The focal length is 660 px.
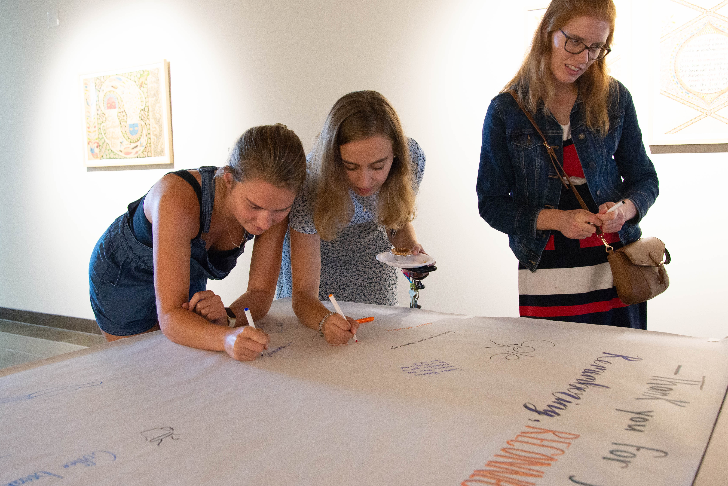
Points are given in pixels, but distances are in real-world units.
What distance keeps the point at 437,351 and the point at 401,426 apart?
439mm

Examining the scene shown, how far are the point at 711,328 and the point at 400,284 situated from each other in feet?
5.05

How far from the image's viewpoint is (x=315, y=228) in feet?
5.65

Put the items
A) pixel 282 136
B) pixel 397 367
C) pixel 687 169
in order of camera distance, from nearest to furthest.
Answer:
pixel 397 367 < pixel 282 136 < pixel 687 169

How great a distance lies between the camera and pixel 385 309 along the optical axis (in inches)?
72.9

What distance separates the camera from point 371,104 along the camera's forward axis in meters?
1.70

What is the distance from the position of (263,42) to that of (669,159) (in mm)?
2455

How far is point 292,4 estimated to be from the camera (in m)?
3.93

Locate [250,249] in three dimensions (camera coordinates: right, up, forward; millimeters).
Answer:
(-723, -39, 4164)

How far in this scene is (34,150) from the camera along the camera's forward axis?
5362 millimetres

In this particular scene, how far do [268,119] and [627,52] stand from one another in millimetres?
2139

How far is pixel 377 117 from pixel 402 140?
0.44 feet

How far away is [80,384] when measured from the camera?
1.18 meters

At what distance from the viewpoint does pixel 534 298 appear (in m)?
1.86

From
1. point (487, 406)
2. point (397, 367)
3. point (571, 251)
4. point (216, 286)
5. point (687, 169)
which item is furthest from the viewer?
point (216, 286)

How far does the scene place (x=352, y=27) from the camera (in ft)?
12.2

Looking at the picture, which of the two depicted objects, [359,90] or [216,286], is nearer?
[359,90]

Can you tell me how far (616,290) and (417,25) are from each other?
220 centimetres

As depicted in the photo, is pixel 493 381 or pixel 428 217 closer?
pixel 493 381

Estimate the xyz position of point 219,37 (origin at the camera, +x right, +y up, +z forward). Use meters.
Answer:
(-0.95, 1.35, 4.27)

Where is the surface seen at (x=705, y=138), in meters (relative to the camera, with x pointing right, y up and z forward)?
(1.44, 0.44, 2.81)

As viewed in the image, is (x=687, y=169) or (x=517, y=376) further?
(x=687, y=169)

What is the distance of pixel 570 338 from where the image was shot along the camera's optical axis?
1470 millimetres
